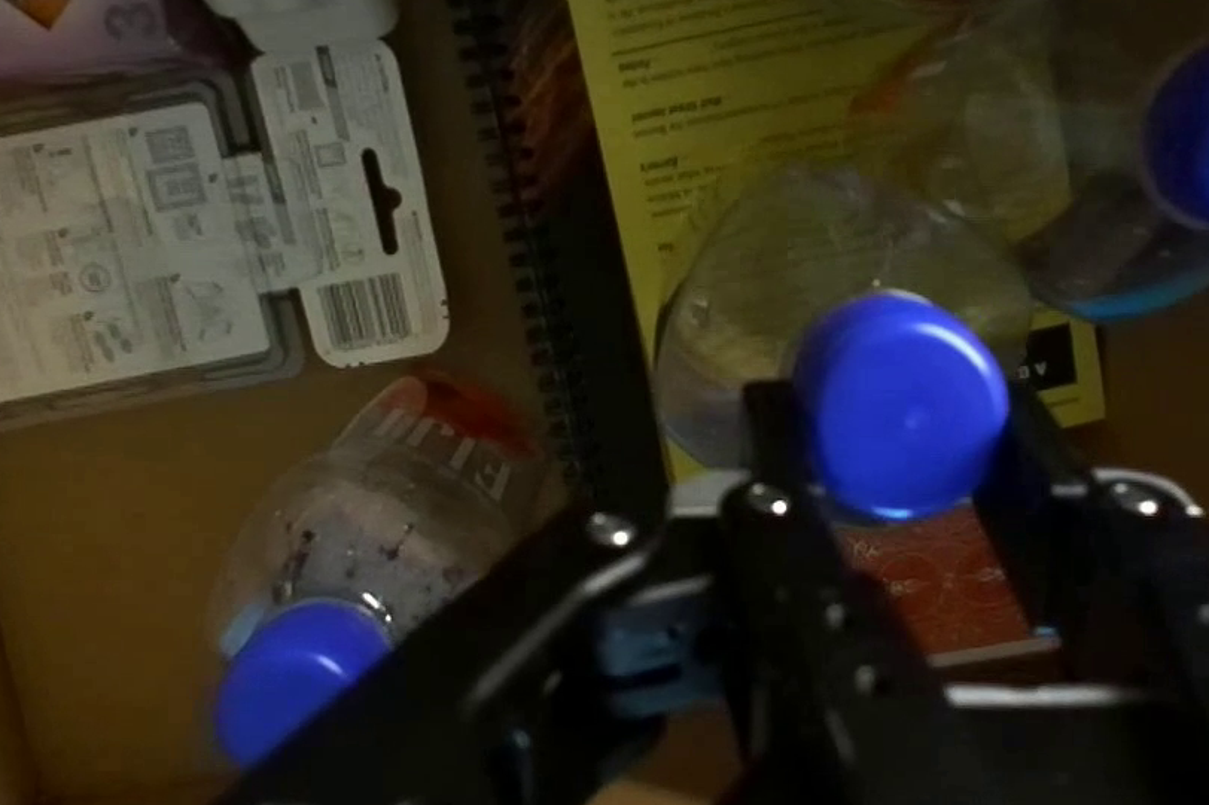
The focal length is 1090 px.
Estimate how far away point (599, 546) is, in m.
0.117
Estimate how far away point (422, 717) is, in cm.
9.2
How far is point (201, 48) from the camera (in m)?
0.315
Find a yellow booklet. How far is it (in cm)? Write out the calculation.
Position in the image: (728, 69)
Endpoints: (585, 76), (853, 18)
Apparent span = √((853 − 585)² + (76 − 18)²) = 274 px
Actual span ≈ 8.2 cm
Depth = focal length × actual span / apparent span = 1090 × 8.2 / 274 = 32.6 cm
